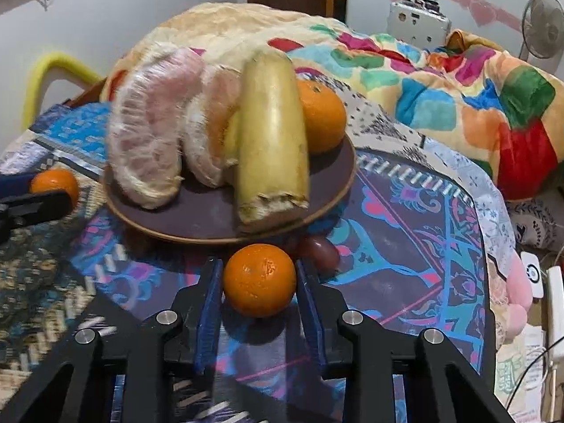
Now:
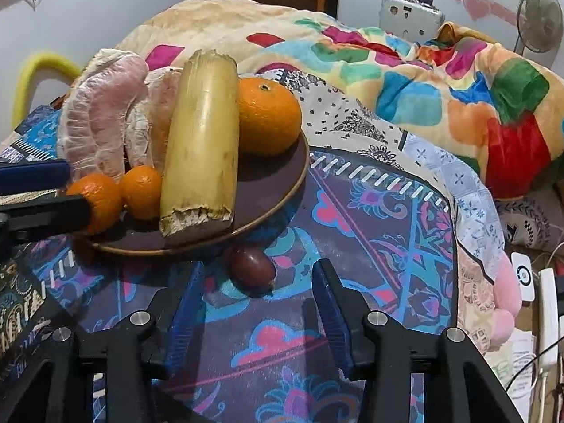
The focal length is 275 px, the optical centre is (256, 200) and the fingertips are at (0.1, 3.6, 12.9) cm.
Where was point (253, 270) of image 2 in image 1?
[321, 257]
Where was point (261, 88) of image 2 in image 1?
[313, 89]
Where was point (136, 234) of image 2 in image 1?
[201, 224]
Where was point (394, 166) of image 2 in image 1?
[426, 165]
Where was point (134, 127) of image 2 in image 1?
[191, 120]
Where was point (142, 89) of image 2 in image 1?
[197, 84]
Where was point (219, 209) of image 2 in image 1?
[300, 196]
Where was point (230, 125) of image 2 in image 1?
[300, 121]
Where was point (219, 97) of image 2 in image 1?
[287, 94]
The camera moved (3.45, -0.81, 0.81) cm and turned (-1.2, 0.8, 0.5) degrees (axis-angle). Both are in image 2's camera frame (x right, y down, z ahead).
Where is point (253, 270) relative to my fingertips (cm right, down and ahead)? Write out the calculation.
Match in image 1: (321, 257)
Lens distortion: small
Without the rotation = (321, 257) rotated by (1.2, -0.8, -0.5) degrees = (317, 250)
Disparity in x = 317 − 253 = 64 px
Pixels from centre = 317 − 256 = 61 px
Depth = (focal length × move right − pixels from centre × move ahead) / disparity = (275 × 3.45 − 61 × 0.81) / 64 = (948.75 − 49.41) / 64 = 899.34 / 64 = 14.1 cm
Right of the camera = (x − centre x) × depth / focal length = (253 − 256) × 14.1 / 275 = -0.2 cm
Down from the camera = (y − centre y) × depth / focal length = (270 − 200) × 14.1 / 275 = 3.6 cm
Offset = (right, down, depth) − fingertips = (-0.2, 3.6, 14.1) − (0.1, 3.6, 12.9) = (-0.3, 0.0, 1.2) cm
Would closing now pinch that exact spot? maybe
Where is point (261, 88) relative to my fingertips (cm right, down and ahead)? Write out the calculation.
Match in image 1: (313, 89)
Lens distortion: too large to triangulate
Estimated depth ≈ 17.4 cm
Right of the camera ≈ 0.4 cm
Down from the camera ≈ -7.5 cm
Offset = (right, down, depth) − fingertips = (0.4, -7.5, 17.4) − (0.1, 3.6, 12.9) = (0.3, -11.1, 4.5) cm
Would closing now pinch that exact spot? no
